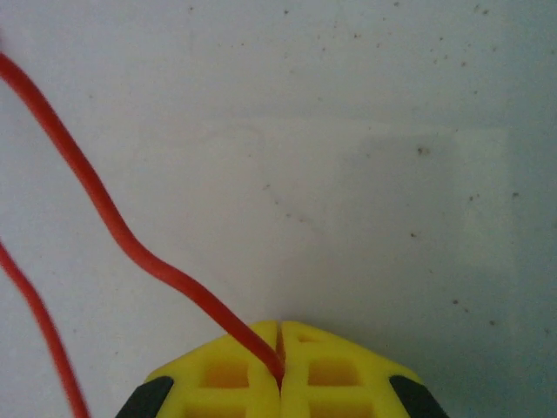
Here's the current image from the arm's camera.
I wonder if the spot at x=222, y=236 is further away from the camera than the spot at x=434, y=91.
yes
Along the viewing direction, how far away is the spot at x=426, y=328? I need it in cm.
8.1
What's the distance to the spot at x=232, y=176 from the camera position? I need it in cm.
9.4
Camera-to-spot at x=245, y=271 range? I need it in cm.
9.5
Using depth, how far is the spot at x=194, y=81 from the spot at x=434, y=91? I need it in cm.
6.2
Estimate how far from the lens the spot at x=262, y=91 is. I need it in cm.
8.9
Find the real distance, not the image one, between the spot at x=426, y=328 and the spot at x=232, y=176. I need it in cm.
6.2
